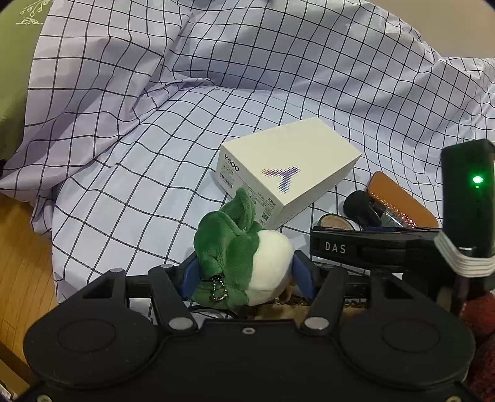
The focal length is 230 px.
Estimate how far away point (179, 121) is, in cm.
30.9
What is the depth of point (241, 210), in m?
0.155
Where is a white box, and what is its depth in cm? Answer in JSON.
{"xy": [286, 166], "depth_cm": 22.6}
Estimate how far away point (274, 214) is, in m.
0.208
